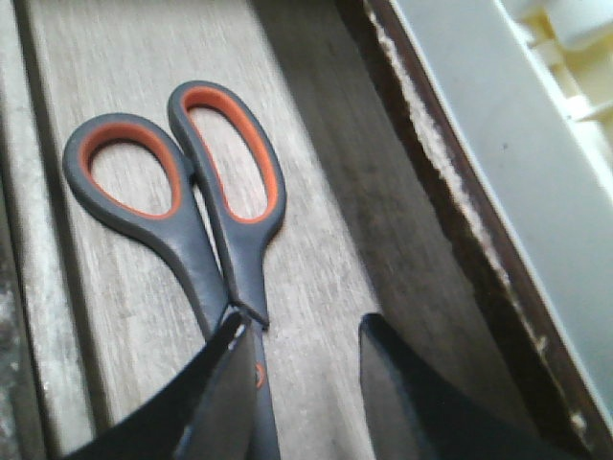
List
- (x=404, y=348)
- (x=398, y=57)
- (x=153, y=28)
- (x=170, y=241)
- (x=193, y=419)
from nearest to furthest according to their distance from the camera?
1. (x=193, y=419)
2. (x=404, y=348)
3. (x=398, y=57)
4. (x=170, y=241)
5. (x=153, y=28)

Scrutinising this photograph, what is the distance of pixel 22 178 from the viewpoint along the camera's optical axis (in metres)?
0.127

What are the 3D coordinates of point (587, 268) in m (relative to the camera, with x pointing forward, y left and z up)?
(0.109, -0.064, -0.011)

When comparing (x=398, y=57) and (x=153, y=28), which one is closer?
(x=398, y=57)

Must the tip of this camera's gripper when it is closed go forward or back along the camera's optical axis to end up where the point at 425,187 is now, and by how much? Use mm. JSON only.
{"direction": "forward", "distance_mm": 19}

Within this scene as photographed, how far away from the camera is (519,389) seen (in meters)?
0.121

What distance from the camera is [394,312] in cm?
19.9

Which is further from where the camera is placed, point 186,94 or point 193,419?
point 186,94

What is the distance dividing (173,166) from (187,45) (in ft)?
0.235

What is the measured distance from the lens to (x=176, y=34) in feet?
0.717

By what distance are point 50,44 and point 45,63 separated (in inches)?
0.40

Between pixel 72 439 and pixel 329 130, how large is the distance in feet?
0.542

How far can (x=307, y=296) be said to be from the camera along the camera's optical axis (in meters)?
0.188

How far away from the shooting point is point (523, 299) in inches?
4.69

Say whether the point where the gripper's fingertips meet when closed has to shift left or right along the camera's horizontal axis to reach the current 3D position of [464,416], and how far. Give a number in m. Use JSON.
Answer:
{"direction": "right", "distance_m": 0.023}

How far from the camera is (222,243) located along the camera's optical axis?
0.171 meters

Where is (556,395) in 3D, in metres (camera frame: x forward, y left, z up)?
(0.113, -0.059, -0.042)

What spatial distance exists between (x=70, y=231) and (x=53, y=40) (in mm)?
84

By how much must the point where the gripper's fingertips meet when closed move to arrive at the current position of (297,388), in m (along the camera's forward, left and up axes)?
(0.054, 0.005, -0.029)

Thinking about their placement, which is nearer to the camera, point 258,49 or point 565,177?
point 565,177

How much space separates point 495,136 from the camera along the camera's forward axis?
4.87 inches

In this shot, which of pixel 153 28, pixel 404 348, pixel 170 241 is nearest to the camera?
pixel 404 348

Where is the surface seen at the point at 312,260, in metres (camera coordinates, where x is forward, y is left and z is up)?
(0.196, -0.001, -0.017)

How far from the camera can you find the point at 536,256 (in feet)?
0.390

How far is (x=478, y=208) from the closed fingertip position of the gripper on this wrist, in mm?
57

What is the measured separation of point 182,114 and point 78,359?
0.104 m

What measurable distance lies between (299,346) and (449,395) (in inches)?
4.14
